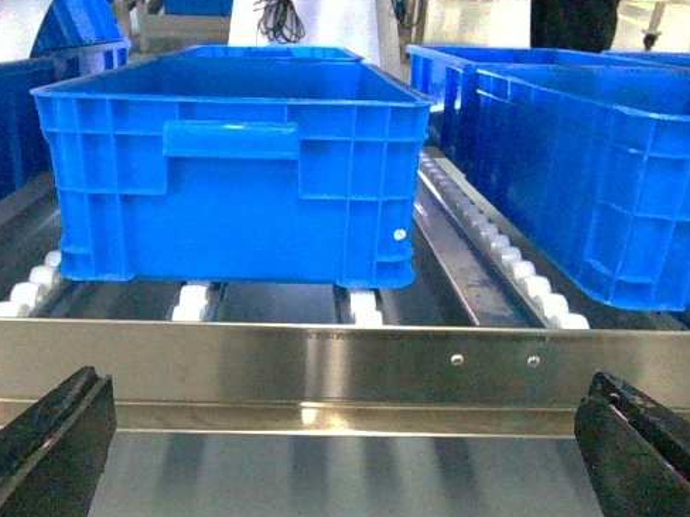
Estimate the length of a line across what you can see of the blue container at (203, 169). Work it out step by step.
Physical span ≈ 29.0 cm
Opposite edges: (54, 166), (414, 174)
Span in pixels = √((414 - 54)² + (174 - 166)²) = 360 px
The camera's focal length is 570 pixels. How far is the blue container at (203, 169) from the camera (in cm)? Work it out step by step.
Depth = focal length · physical span / span in pixels = 570 · 29.0 / 360 = 45.9 cm
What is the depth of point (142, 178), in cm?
45.8
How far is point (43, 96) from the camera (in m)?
0.431
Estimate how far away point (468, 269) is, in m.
0.499
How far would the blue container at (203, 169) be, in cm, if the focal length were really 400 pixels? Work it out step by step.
Depth = focal length · physical span / span in pixels = 400 · 29.0 / 360 = 32.2 cm
